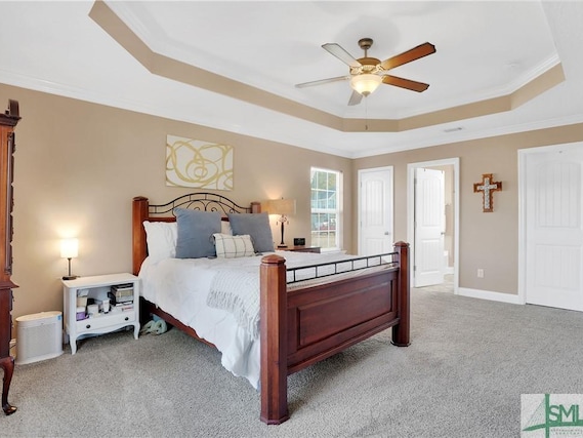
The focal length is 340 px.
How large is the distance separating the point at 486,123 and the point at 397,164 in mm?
1573

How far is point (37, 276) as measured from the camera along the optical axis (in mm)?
3062

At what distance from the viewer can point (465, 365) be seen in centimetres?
253

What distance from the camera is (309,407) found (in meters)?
2.00

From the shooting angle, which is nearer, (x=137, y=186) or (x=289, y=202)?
(x=137, y=186)

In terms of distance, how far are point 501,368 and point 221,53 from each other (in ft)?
11.6

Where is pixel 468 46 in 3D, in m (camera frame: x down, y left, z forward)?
(-1.53, -1.58, 2.96)

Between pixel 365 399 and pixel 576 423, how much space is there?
3.83 feet

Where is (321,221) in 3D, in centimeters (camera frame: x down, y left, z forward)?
(4, -53, 591)

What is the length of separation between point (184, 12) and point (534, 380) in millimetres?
3630

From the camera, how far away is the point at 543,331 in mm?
3278

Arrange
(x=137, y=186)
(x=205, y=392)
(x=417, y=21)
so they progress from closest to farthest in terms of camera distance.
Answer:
1. (x=205, y=392)
2. (x=417, y=21)
3. (x=137, y=186)

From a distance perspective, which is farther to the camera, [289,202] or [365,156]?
[365,156]

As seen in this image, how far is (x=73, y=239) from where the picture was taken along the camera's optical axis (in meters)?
3.13

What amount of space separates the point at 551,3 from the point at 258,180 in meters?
3.57

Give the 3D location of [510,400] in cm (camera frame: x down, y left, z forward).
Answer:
(112, -135, 204)

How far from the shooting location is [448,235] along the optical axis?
24.5ft

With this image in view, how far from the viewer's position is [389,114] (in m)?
4.81

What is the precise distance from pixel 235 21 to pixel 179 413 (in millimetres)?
2745

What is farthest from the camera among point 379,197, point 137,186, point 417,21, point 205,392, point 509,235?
point 379,197

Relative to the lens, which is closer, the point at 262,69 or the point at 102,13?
the point at 102,13

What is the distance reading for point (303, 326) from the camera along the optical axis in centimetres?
211

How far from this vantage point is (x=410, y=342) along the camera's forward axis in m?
3.03
